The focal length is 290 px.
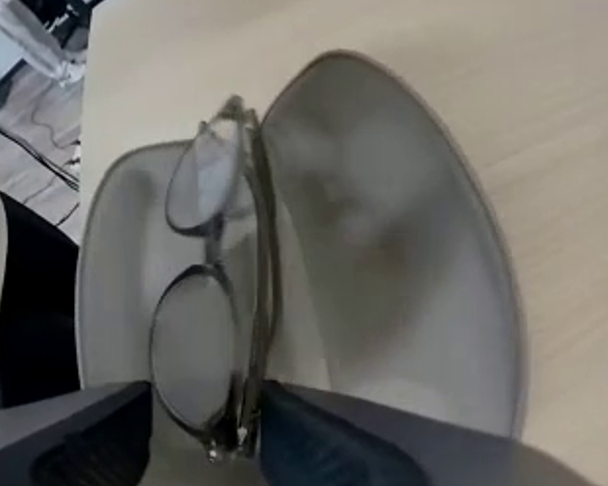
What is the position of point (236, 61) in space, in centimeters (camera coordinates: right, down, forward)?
(-4.7, -14.7, 21.3)

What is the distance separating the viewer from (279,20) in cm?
22.1

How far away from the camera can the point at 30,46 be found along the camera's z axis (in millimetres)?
1053

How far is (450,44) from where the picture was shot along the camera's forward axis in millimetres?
193

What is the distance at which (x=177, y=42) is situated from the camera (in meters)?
0.234

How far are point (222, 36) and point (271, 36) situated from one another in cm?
4.8

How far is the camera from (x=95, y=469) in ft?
0.172

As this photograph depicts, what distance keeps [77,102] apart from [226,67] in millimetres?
1918

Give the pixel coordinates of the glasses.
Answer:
(230,263)

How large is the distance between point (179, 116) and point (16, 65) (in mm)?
3101

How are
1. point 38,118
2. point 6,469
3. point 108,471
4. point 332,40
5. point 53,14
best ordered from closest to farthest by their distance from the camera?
point 6,469, point 108,471, point 332,40, point 53,14, point 38,118

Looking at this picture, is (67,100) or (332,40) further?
(67,100)

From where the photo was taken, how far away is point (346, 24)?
0.210 m

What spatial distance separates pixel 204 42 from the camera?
227 mm

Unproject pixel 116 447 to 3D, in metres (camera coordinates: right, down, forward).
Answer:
(-0.048, 0.060, 0.063)

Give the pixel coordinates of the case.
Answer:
(405, 242)

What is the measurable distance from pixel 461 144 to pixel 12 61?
327.5 centimetres

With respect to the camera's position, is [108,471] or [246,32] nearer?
[108,471]

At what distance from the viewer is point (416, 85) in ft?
0.613
